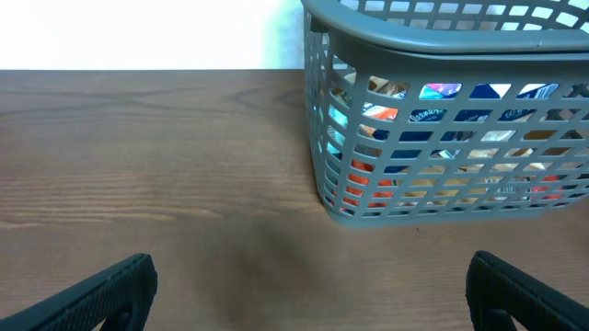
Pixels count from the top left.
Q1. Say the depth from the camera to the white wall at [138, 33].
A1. I'd estimate 54.8 centimeters.

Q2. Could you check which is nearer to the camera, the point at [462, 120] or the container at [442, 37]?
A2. The closer one is the container at [442, 37].

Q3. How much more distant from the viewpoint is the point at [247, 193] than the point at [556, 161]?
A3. It's 13.6 centimeters farther away.

